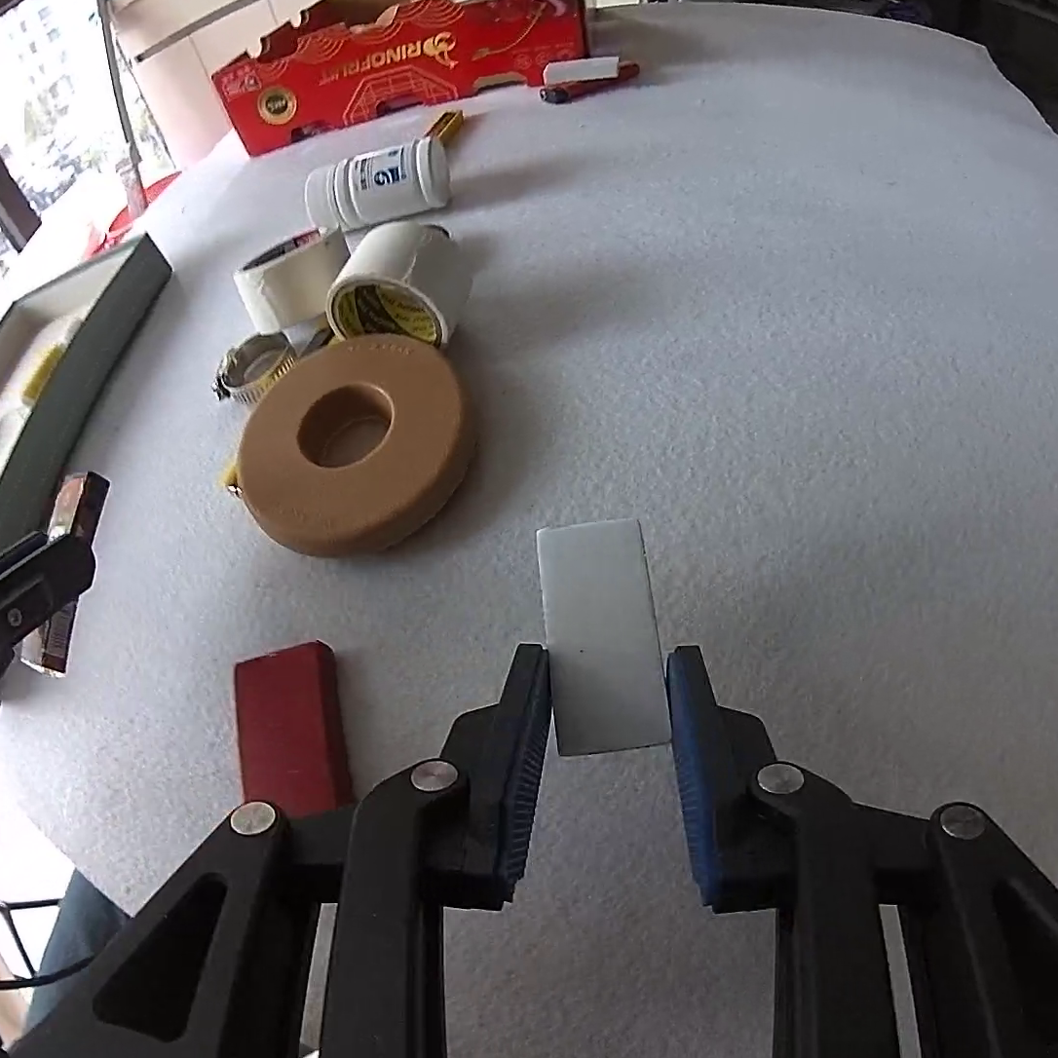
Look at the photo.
Need the white block at x=600, y=619's length. Tell me briefly.
Answer:
I'd guess 1.9 inches.
Could you tell me the width of the white block at x=600, y=619? Tell me briefly.
Answer:
Best guess: 0.9 inches.
distance camera the white bottle at x=389, y=183
Tell me briefly.
Answer:
Estimated at 9.5 inches.
hey which is further back, the white block at x=600, y=619 or the small red box at x=475, y=25
Tell me briefly.
Answer:
It would be the small red box.
